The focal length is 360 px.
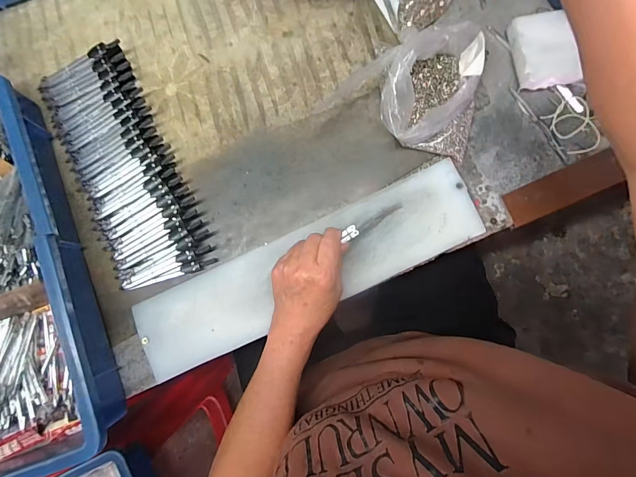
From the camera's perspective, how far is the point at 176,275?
418 millimetres

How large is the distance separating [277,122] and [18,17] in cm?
36.7

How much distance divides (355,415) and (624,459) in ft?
0.584

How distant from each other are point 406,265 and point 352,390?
14.6cm

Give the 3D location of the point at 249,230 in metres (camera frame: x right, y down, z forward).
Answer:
(-0.081, -0.009, 0.427)

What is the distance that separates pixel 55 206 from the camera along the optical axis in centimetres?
39.3

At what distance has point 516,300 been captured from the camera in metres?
0.968

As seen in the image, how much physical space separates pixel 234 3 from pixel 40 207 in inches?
12.90

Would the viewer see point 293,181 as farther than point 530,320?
No

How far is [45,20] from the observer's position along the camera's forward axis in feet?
1.530

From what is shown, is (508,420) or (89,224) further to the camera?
(89,224)

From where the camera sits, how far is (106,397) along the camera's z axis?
0.362 metres

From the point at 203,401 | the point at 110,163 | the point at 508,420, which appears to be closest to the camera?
the point at 508,420

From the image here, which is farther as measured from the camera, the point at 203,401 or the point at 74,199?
the point at 203,401

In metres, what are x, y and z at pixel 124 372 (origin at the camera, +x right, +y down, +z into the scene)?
(-0.218, 0.152, 0.410)

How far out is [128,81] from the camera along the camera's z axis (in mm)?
441

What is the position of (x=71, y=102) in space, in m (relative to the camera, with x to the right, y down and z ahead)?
(-0.301, -0.167, 0.443)

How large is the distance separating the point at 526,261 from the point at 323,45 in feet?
2.715

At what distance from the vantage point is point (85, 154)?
0.437 metres

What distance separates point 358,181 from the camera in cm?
42.0

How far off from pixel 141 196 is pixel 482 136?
0.400 meters

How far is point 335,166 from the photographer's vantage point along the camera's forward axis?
0.425 m

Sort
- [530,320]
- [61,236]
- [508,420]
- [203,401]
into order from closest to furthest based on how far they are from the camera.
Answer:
[508,420], [61,236], [203,401], [530,320]
